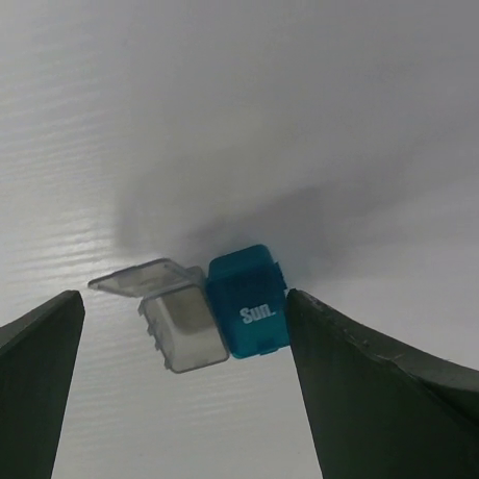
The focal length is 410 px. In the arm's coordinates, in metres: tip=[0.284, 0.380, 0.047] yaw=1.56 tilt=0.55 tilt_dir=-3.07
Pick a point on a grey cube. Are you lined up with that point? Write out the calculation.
Grey cube: pixel (183, 331)
Spot straight below the gripper: (184, 283)
Offset right in the picture ≈ -0.001 m
Offset up in the picture ≈ -0.023 m
Picture right, in the arm's axes = (cos(yaw), sin(yaw)) = (cos(1.56), sin(1.56)) = (0.011, 1.000)
Picture up, in the arm's axes = (-sin(yaw), cos(yaw)) = (-1.000, 0.011)
Move = offset right * picture right + offset up * picture up = -0.001 * (0.011, 1.000) + (-0.023) * (-1.000, 0.011) = (0.023, -0.001) m
Goal = tip + move = (0.284, 0.380) + (0.023, -0.001) = (0.307, 0.379) m
Length of the move = sqrt(0.023^2 + (-0.001)^2) = 0.023 m
Lined up (within 0.02 m)? 0.023 >= 0.02, so no
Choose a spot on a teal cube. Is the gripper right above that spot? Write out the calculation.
Teal cube: pixel (249, 302)
Spot straight below the gripper: (184, 283)
Offset right in the picture ≈ 0.025 m
Offset up in the picture ≈ -0.006 m
Picture right, in the arm's axes = (cos(yaw), sin(yaw)) = (cos(1.56), sin(1.56)) = (0.011, 1.000)
Picture up, in the arm's axes = (-sin(yaw), cos(yaw)) = (-1.000, 0.011)
Move = offset right * picture right + offset up * picture up = 0.025 * (0.011, 1.000) + (-0.006) * (-1.000, 0.011) = (0.006, 0.025) m
Goal = tip + move = (0.284, 0.380) + (0.006, 0.025) = (0.290, 0.405) m
Length of the move = sqrt(0.006^2 + 0.025^2) = 0.026 m
Lined up (within 0.02 m)? 0.026 >= 0.02, so no
